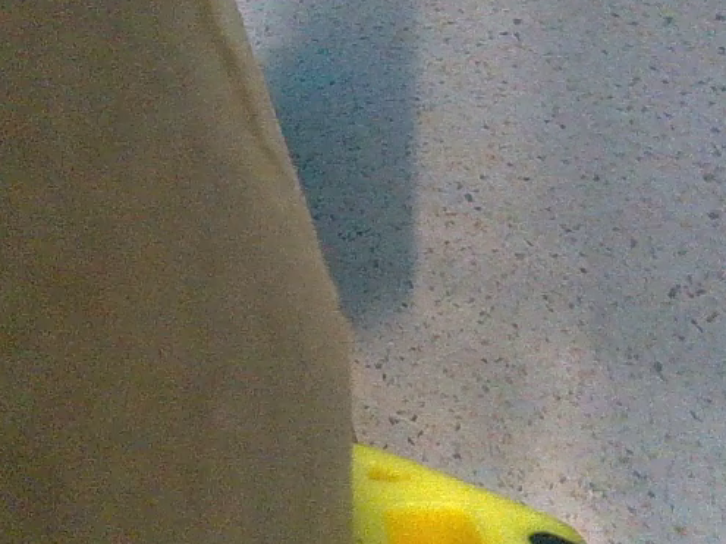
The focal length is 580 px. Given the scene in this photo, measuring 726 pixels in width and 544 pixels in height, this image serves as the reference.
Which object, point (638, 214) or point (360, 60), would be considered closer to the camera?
point (638, 214)

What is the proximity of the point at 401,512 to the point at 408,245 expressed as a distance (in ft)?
0.733

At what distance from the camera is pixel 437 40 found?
32.7 centimetres

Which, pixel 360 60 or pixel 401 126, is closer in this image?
pixel 401 126

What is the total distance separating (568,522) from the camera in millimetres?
225

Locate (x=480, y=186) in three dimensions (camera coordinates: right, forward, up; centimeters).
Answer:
(5.7, 28.7, 4.2)

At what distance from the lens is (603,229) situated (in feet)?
0.845

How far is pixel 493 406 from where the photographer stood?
250mm

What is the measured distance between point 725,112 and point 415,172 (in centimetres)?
13.8

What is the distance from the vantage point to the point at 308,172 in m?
0.331

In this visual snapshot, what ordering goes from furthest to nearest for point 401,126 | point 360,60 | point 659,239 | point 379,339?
point 360,60 → point 401,126 → point 379,339 → point 659,239

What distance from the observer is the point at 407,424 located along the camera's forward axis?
0.261 m

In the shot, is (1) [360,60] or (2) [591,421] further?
(1) [360,60]

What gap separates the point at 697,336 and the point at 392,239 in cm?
13.8

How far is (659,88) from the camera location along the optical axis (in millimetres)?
269

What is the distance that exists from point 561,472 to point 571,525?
0.019m

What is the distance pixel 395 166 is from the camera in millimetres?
309

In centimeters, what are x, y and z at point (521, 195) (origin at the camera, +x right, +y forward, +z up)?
(7.5, 27.7, 3.6)

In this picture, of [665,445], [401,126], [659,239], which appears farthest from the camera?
[401,126]

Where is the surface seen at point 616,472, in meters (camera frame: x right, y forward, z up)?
(0.096, 0.225, -0.076)

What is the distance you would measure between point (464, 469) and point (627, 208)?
13.3 centimetres

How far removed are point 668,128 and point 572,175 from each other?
4.4 centimetres

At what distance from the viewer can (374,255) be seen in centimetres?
29.6
